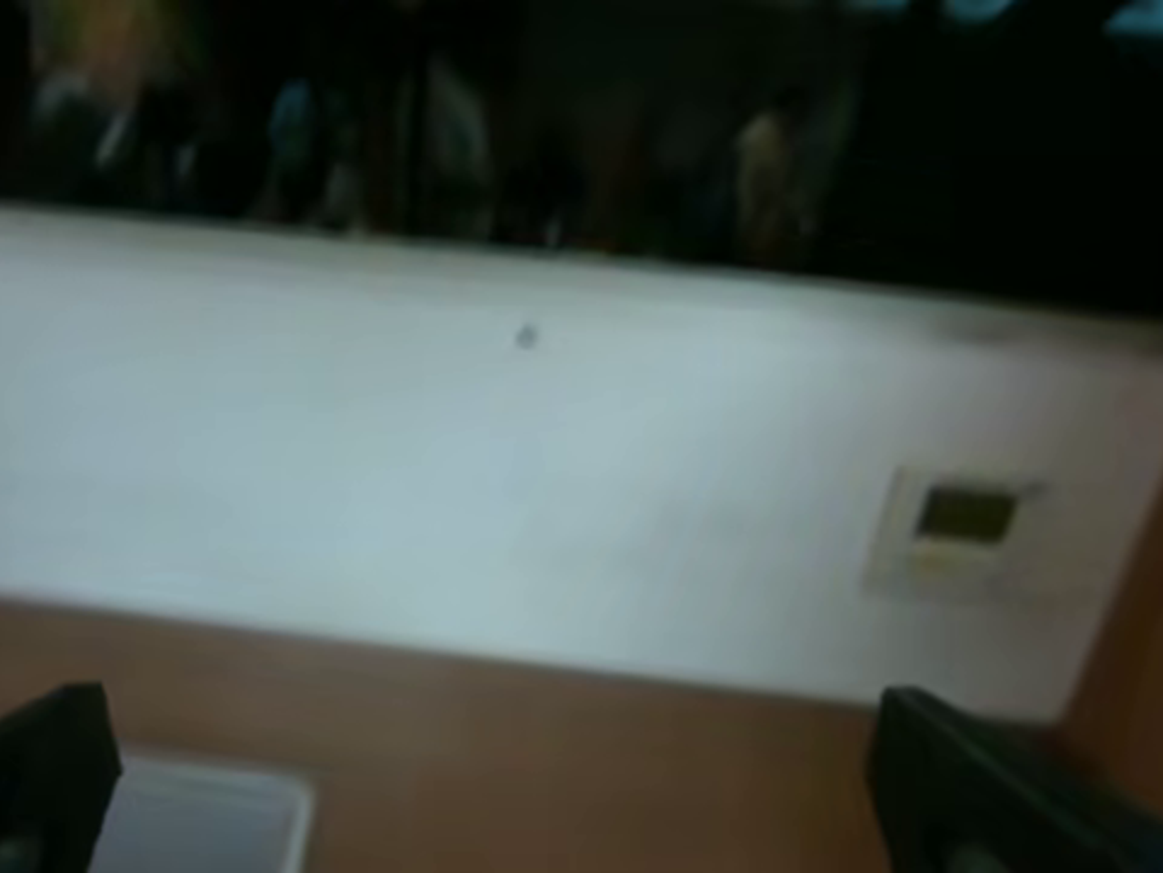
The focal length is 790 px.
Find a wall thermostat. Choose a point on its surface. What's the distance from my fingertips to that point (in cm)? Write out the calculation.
Where the fingertips would meet: at (480, 722), depth ≈ 9.5 cm
Wall thermostat: at (955, 525), depth ≈ 70.0 cm
Ahead = object depth − fingertip depth = 70.0 − 9.5 = 60.5 cm
Right of the fingertips ≈ 42.4 cm
Down from the fingertips ≈ 4.7 cm
Straight-line distance = √(ahead² + right² + down²) = √(60.5² + 42.4² + 4.7²) = 74.0 cm
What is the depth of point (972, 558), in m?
0.71
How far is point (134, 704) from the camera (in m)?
0.69
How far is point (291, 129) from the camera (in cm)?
65.2
